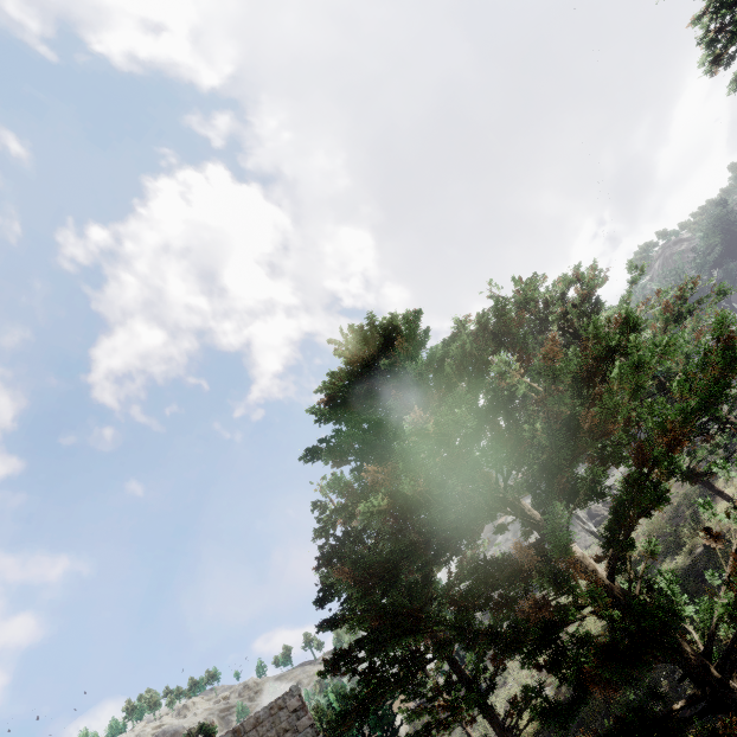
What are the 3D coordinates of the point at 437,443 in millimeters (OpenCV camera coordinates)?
(724, 777, 3939)

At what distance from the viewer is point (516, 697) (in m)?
9.48

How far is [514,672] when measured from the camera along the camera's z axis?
23.8m

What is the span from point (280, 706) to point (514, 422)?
19.6m

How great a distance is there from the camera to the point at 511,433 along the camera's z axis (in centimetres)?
540

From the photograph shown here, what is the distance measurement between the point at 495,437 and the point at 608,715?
1343 cm

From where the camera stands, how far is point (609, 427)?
13.5ft

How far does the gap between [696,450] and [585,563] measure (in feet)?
52.8

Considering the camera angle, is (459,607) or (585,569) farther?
(459,607)

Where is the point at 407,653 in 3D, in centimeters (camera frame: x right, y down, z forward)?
(192, 1396, 1874)

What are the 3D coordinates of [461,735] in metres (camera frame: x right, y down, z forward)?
(6.16, 24.13, 25.22)

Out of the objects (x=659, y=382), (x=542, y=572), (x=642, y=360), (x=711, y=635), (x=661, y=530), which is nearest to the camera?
(x=542, y=572)

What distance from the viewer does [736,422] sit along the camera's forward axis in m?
10.7

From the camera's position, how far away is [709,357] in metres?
3.73

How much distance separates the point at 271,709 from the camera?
55.9ft

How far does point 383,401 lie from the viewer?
21.2 feet

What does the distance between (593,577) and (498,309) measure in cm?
314

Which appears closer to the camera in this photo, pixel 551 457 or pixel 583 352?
pixel 551 457

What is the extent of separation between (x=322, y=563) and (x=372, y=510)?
1116 centimetres

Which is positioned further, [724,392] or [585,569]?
[585,569]

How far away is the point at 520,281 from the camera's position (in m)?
15.7

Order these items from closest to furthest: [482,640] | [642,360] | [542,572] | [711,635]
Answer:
[542,572], [642,360], [711,635], [482,640]

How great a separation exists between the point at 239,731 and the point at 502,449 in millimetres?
19024
